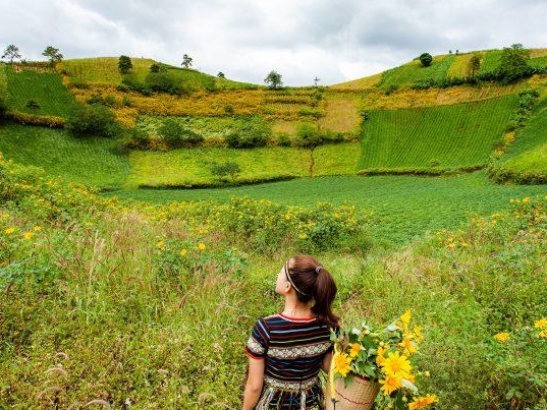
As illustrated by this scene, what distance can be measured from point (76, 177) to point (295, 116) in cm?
3149

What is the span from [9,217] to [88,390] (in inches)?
149

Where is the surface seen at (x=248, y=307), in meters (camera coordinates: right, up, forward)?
(-0.29, -1.12, 3.82)

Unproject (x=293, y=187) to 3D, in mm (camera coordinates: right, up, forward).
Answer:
(1844, 1646, 32816)

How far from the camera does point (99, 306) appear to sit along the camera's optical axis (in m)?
3.11

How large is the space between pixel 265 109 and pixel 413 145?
22053mm

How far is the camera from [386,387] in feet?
5.86

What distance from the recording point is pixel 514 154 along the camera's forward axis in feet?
107

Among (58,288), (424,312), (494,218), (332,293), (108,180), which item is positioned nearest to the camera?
(332,293)

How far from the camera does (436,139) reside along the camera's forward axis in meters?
42.8

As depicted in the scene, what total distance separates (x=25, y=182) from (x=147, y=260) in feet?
18.3

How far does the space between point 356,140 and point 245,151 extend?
1460 cm

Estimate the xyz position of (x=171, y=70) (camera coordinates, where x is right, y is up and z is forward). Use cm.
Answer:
(-1966, 2587, 6517)

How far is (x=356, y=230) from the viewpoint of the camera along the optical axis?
34.2 ft

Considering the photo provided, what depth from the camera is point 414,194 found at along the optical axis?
2426cm

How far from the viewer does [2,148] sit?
3202cm

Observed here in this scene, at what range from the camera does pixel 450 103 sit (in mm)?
49023

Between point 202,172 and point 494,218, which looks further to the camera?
point 202,172

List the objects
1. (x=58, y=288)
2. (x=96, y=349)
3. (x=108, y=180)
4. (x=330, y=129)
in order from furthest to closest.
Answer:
(x=330, y=129) > (x=108, y=180) > (x=58, y=288) > (x=96, y=349)

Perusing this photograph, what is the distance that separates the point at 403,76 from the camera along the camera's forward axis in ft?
204

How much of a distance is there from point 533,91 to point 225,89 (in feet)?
140

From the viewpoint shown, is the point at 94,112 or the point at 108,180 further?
the point at 94,112

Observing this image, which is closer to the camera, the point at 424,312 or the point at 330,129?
the point at 424,312
